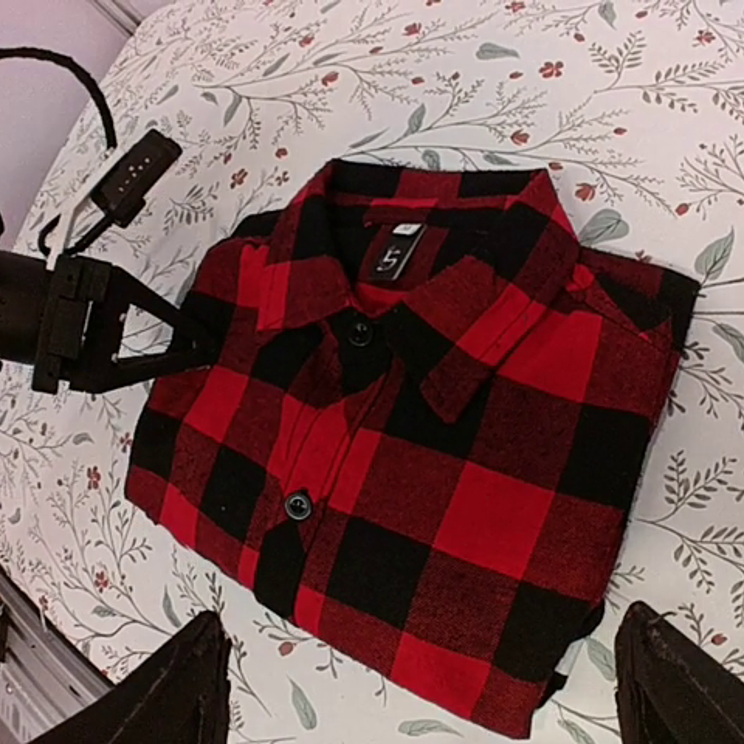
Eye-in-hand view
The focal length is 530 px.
The gripper must shift which way to line up with the cloth at (679, 698), left or right?
Right

Work out whether, in its camera frame, the gripper shifts up or down to point straight at the small tag at (406, 236).
Up

How far away along the pointing direction is the shirt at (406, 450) from the gripper fingertips? No need to be exact.
~125 mm

Does the ray from the fingers go within 20 mm of the shirt?
No

How deep is the small tag at (406, 236) relative to the fingertips, in the gripper's pointing direction? No need to be exact.
~210 mm

